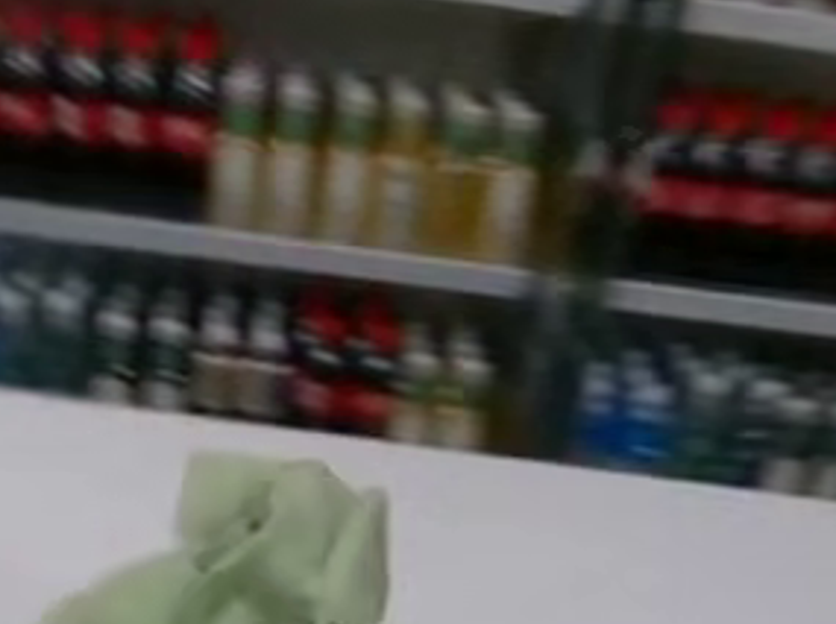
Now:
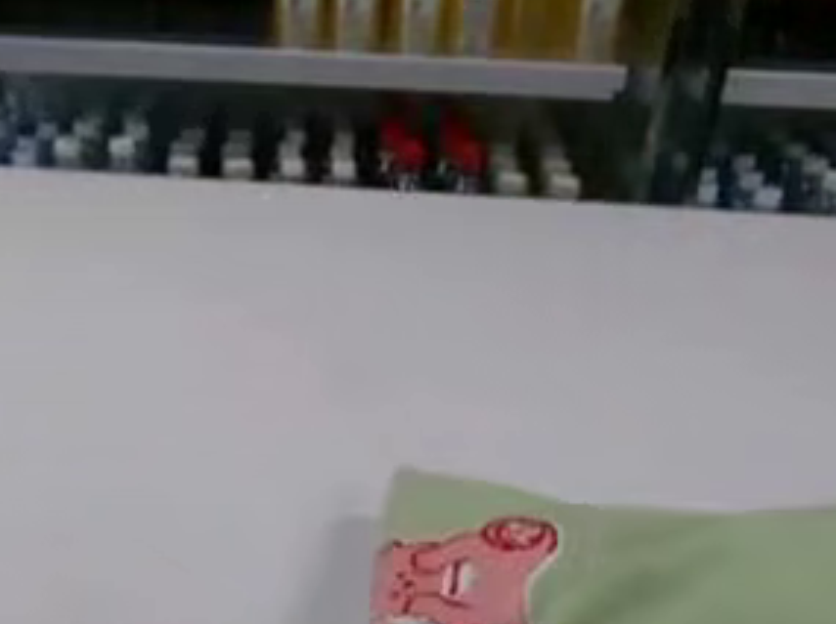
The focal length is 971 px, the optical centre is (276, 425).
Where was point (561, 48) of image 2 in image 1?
[472, 249]
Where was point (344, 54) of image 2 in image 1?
[274, 237]
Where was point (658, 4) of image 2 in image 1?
[561, 218]
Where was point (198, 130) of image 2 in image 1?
[132, 288]
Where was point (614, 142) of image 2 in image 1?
[519, 327]
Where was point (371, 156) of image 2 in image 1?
[294, 323]
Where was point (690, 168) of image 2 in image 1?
[587, 356]
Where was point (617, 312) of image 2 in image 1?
[472, 571]
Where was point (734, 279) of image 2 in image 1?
[576, 541]
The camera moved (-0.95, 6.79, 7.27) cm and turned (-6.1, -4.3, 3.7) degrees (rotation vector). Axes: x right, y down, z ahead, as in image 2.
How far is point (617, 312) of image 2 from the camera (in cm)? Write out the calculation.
In image 1: (472, 571)
Lens distortion: small
Corrected for the turn = (472, 571) rotated by (6.1, 4.3, -3.7) degrees = (553, 453)
Disparity in y = 453 - 312 = 141 px
Pixels from centre = 453 - 425 = 28 px
Depth = (focal length × move down - pixels from centre × move ahead) / disparity = (971 × 6.79 - 28 × 7.27) / 141 = (6593.09 - 203.56) / 141 = 6389.53 / 141 = 45.3 cm
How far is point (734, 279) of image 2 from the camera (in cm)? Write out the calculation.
In image 1: (576, 541)
Lens distortion: small
Corrected for the turn = (576, 541) rotated by (6.1, 4.3, -3.7) degrees = (660, 416)
Disparity in y = 416 - 279 = 137 px
Pixels from centre = 416 - 425 = -9 px
Depth = (focal length × move down - pixels from centre × move ahead) / disparity = (971 × 6.79 - (-9) × 7.27) / 137 = (6593.09 - (-65.43)) / 137 = 6658.52 / 137 = 48.6 cm
